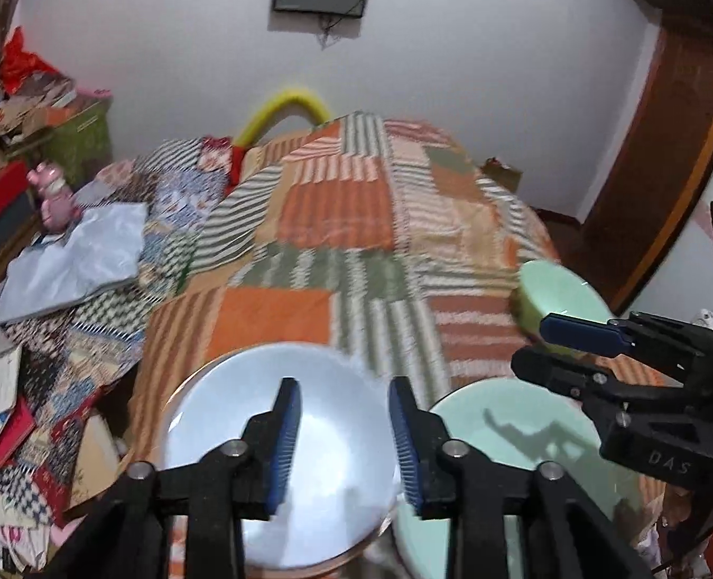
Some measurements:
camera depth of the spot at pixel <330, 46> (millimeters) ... 1188
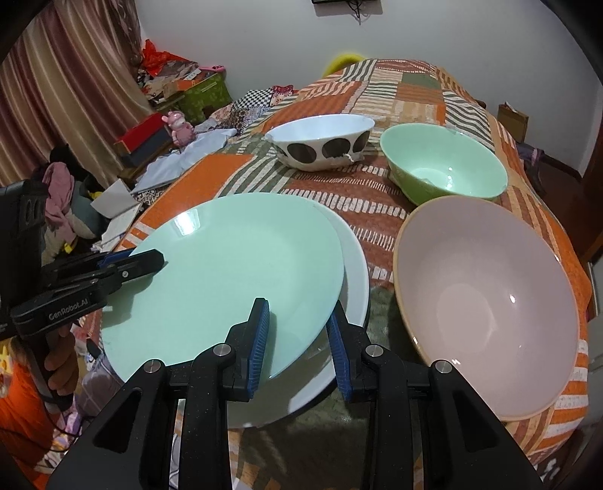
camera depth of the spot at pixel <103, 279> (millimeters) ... 122
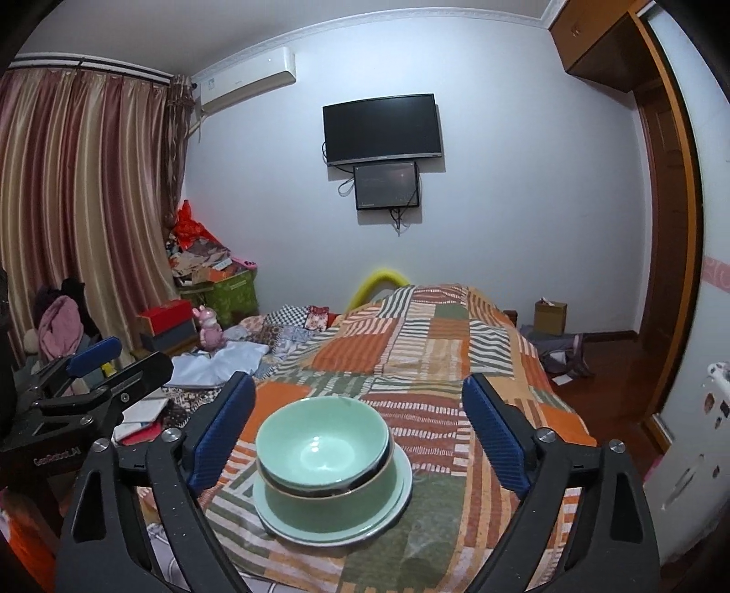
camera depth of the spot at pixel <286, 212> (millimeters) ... 1897
